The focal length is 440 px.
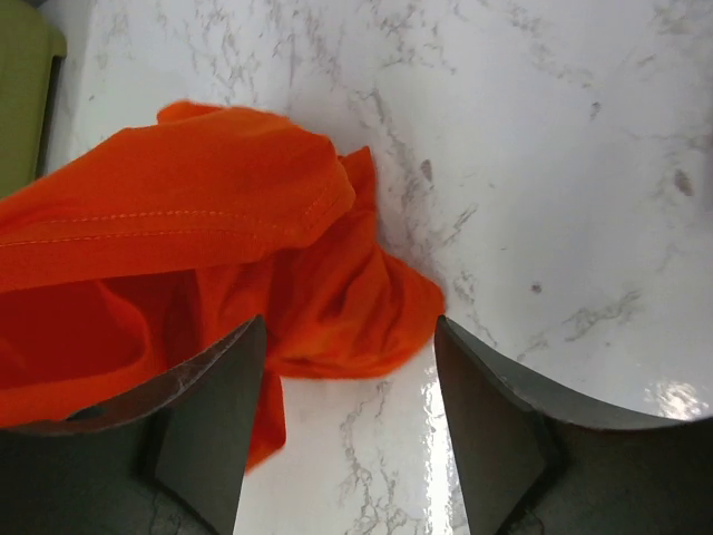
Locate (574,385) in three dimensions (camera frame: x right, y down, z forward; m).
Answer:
(0.109, 0.058, 0.214)

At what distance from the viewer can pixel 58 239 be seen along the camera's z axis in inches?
6.31

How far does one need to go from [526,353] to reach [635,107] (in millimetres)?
134

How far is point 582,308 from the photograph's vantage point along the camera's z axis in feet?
0.708

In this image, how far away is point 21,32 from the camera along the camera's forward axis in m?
0.492

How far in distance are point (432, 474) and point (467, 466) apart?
0.147m

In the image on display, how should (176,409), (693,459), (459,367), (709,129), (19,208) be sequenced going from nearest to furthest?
(693,459) < (176,409) < (459,367) < (19,208) < (709,129)

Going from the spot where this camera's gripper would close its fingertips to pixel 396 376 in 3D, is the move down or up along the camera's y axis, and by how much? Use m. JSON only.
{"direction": "down", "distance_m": 0.044}

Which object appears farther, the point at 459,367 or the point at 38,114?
the point at 38,114

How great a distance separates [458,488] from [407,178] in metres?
0.182

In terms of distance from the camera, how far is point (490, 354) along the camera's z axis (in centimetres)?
10.9

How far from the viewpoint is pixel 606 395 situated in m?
0.207

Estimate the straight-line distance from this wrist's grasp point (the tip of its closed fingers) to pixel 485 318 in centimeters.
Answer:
11.7

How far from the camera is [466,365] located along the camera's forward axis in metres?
0.113

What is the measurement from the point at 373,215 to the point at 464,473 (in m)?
0.177

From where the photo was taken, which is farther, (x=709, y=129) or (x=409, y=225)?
(x=409, y=225)

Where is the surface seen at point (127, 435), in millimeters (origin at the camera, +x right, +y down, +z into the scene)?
(-33, 24, 62)

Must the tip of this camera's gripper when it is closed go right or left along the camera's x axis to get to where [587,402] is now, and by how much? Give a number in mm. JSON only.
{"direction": "right", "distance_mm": 45}

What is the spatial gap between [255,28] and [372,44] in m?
0.124

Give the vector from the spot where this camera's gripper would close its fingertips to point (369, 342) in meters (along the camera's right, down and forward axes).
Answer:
(0.010, 0.020, 0.092)

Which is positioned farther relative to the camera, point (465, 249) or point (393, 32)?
point (393, 32)

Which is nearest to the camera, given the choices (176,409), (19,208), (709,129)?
(176,409)

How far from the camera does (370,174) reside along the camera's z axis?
28.2cm

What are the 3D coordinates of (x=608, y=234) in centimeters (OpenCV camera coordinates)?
(12.6, -1.7, 21.3)

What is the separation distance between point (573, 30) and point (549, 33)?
12 millimetres

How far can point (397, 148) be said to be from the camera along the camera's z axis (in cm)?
28.0

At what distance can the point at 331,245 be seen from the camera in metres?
0.253
